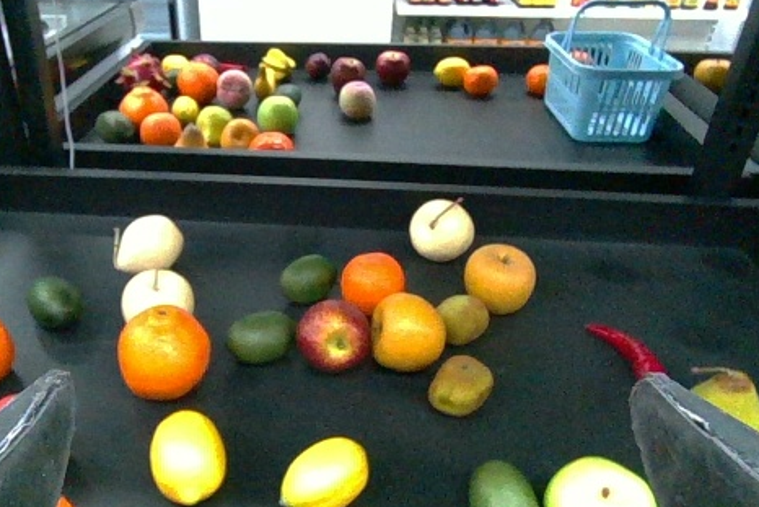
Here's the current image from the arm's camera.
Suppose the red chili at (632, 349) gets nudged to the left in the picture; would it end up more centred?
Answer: yes
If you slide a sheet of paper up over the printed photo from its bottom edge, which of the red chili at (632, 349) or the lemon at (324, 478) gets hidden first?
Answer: the lemon
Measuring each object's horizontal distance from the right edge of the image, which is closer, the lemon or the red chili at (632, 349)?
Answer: the red chili
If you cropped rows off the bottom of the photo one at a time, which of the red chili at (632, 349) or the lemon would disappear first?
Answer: the lemon
